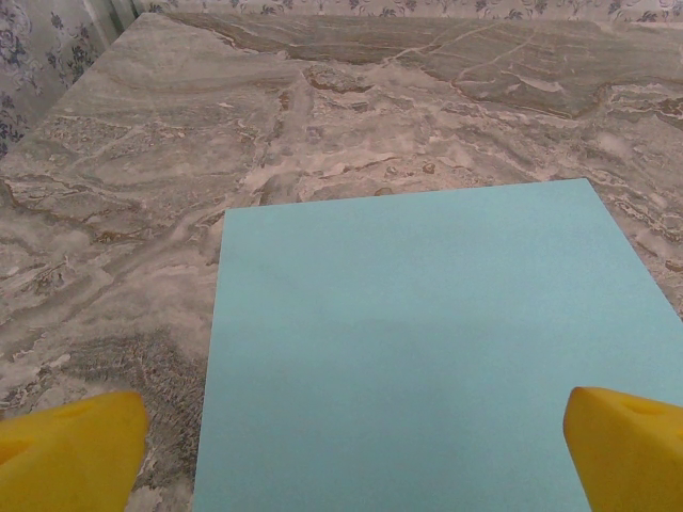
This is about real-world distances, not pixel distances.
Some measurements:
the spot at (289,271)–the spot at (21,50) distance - 30.2 centimetres
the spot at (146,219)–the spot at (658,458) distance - 22.4 centimetres
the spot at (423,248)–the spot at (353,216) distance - 4.0 centimetres
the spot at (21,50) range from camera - 31.8 centimetres
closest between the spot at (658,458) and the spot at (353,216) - The spot at (658,458)
